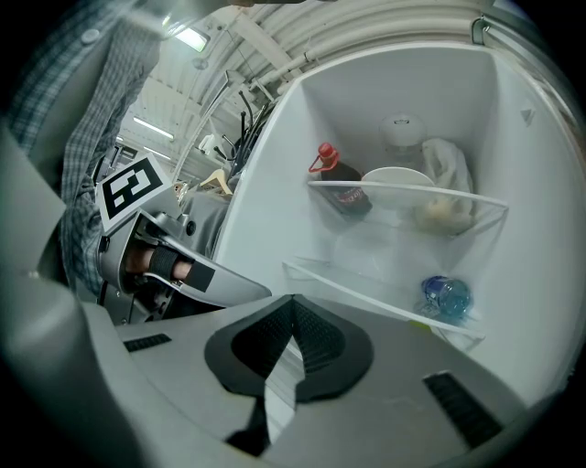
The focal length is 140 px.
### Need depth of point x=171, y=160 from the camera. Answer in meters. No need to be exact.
3.08

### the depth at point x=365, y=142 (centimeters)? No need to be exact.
36

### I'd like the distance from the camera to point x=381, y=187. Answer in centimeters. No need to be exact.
23

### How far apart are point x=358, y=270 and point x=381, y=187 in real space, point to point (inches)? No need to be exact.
13

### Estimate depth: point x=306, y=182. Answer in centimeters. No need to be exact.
33

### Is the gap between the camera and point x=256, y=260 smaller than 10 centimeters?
no

